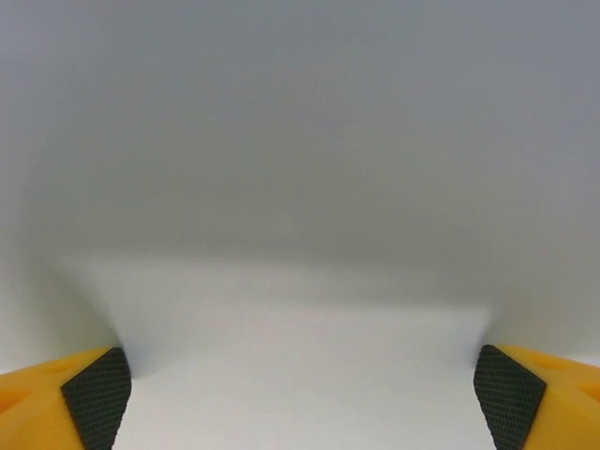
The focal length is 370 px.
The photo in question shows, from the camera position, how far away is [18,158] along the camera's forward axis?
70 mm

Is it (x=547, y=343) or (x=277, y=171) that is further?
(x=547, y=343)

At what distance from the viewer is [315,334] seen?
0.298 ft

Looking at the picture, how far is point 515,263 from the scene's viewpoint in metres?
0.082

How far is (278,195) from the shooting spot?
2.91 inches

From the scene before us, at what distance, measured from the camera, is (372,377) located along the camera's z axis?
0.098 meters

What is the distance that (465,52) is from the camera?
6.2 centimetres

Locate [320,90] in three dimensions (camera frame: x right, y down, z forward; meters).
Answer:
(0.004, -0.024, 0.065)

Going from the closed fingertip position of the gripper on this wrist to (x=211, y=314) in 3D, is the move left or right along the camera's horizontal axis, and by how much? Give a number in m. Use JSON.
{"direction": "left", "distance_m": 0.021}

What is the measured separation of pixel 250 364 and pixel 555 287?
0.250 ft

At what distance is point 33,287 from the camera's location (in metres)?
0.083

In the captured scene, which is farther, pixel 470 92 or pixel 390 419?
pixel 390 419

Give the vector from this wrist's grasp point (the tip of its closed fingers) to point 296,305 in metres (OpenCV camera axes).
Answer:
(-0.001, -0.017, -0.006)

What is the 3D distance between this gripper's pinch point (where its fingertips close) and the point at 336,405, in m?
0.021

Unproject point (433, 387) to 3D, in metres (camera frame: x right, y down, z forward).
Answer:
(0.038, 0.044, 0.100)

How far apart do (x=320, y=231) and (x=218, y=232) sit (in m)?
0.021

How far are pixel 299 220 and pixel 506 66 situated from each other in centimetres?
4.7

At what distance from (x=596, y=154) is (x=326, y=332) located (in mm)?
68

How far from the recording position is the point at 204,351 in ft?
0.305

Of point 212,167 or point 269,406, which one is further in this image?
point 269,406

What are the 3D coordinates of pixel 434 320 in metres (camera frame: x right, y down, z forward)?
(0.034, 0.023, 0.089)

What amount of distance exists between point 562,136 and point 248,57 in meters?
0.060

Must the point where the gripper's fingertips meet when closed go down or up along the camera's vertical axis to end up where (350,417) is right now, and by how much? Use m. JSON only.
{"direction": "down", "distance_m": 0.020}

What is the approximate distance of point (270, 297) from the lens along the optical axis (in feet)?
0.280

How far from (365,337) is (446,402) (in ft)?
0.117
